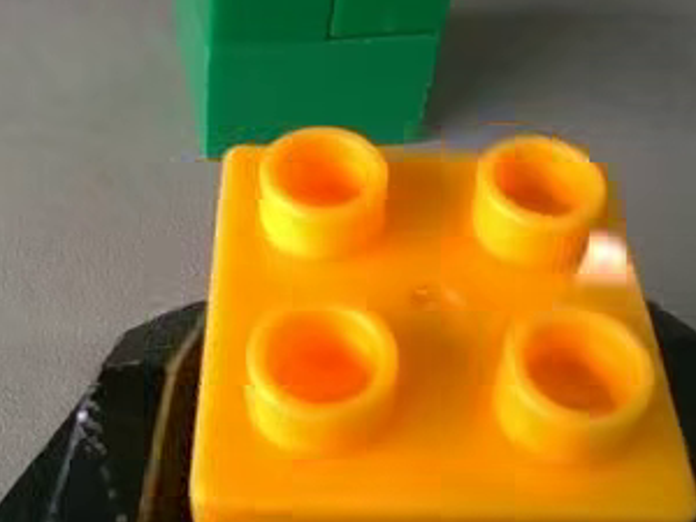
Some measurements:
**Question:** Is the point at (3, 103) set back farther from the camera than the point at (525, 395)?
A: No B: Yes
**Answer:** B

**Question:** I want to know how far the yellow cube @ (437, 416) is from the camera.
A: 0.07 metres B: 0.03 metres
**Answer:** A

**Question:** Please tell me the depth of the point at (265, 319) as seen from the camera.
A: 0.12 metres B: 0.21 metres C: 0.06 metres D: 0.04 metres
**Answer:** C

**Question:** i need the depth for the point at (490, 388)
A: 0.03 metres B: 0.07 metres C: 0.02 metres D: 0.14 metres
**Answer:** B

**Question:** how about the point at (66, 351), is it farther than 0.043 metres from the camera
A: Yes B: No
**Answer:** A

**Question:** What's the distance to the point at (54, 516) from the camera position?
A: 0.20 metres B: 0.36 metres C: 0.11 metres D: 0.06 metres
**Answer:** D

